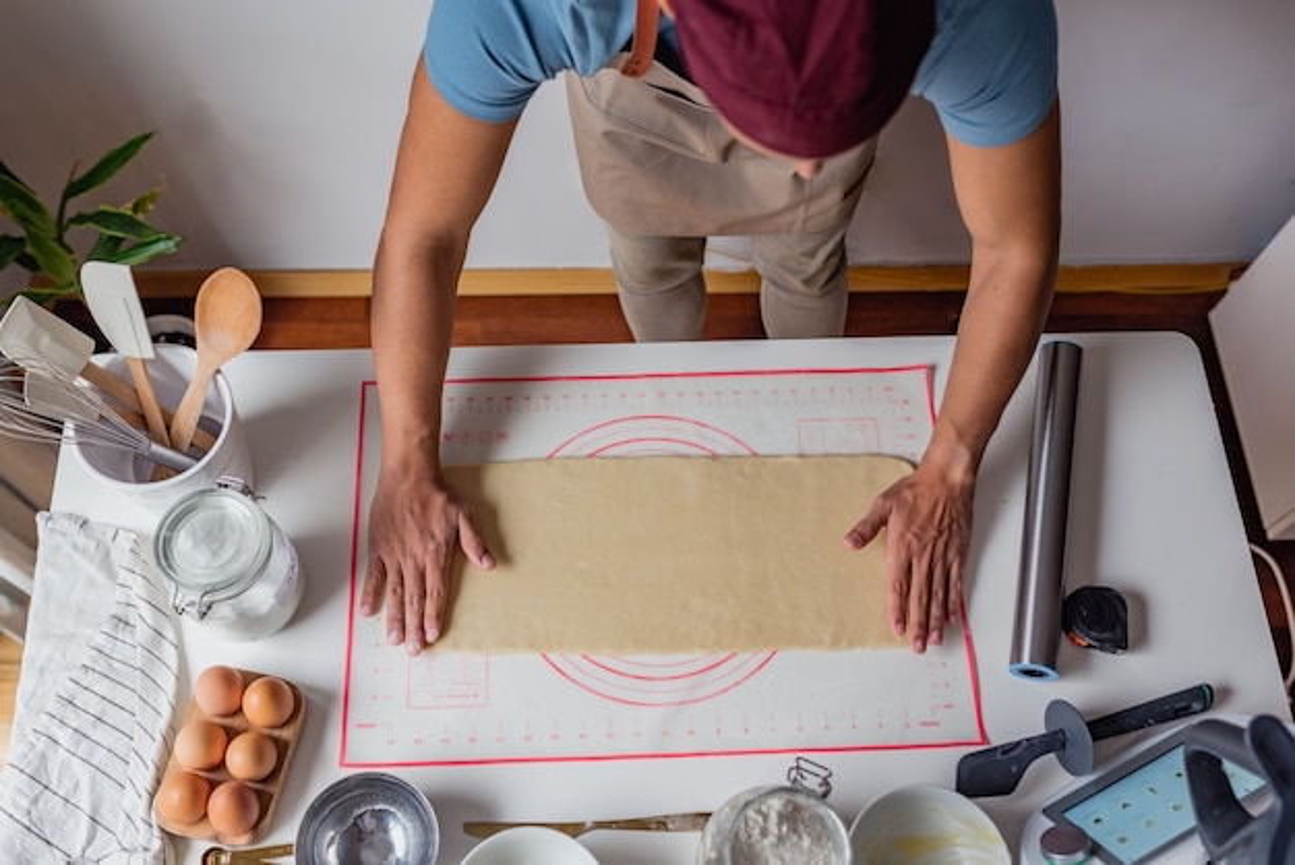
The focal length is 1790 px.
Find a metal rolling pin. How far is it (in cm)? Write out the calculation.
Pixel: (1045, 516)
Edges: (1033, 677), (1062, 342)
Apparent size = sqrt((1062 - 1033)^2 + (677 - 342)^2) = 336 px
Physical size ≈ 32.0 cm
Depth = focal length * physical size / apparent size = 1790 * 32.0 / 336 = 170.5 cm
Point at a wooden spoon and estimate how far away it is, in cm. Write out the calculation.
Pixel: (216, 340)
Edges: (176, 450), (241, 272)
Apparent size = sqrt((241 - 176)^2 + (450 - 272)^2) = 189 px
Physical size ≈ 17.5 cm
Depth = focal length * physical size / apparent size = 1790 * 17.5 / 189 = 165.7 cm
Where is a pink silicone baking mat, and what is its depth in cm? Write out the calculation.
Pixel: (652, 683)
Edges: (348, 646), (969, 634)
Apparent size = sqrt((969 - 348)^2 + (646 - 634)^2) = 621 px
Physical size ≈ 57.4 cm
Depth = focal length * physical size / apparent size = 1790 * 57.4 / 621 = 165.5 cm
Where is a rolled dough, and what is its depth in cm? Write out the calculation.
Pixel: (671, 555)
Edges: (456, 568), (882, 547)
Apparent size = sqrt((882 - 456)^2 + (568 - 547)^2) = 427 px
Physical size ≈ 40.8 cm
Depth = focal length * physical size / apparent size = 1790 * 40.8 / 427 = 171.0 cm
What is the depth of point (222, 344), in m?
1.668
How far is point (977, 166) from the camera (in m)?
1.608
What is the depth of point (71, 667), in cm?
166.3
